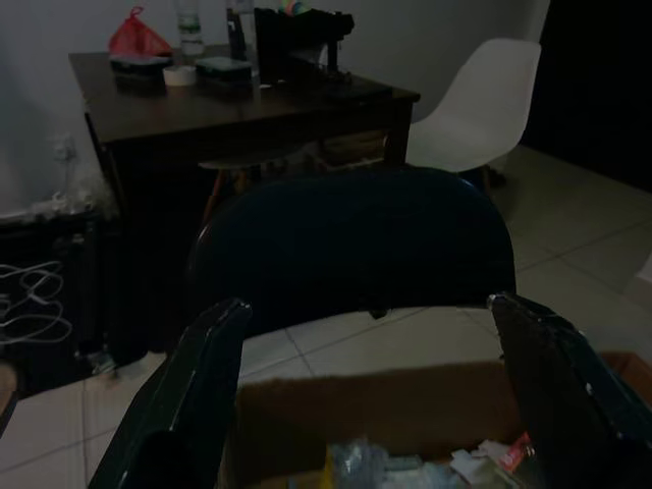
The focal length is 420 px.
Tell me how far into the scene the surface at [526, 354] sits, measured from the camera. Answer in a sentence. The surface at [526, 354] lies at roughly 3.6 in from the camera.
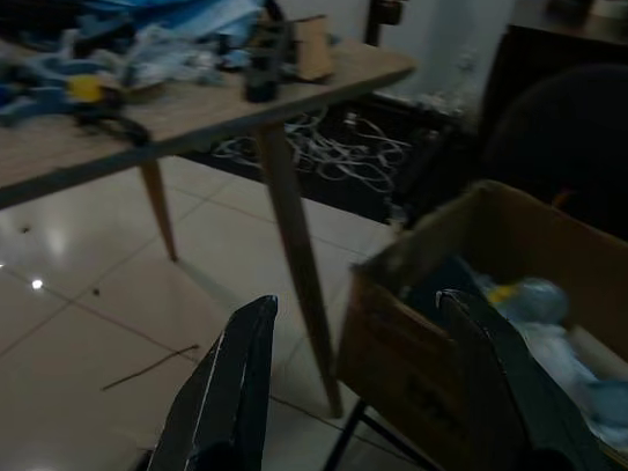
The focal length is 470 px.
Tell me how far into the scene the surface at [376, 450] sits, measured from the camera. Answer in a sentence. The surface at [376, 450] lies at roughly 35.2 in from the camera.
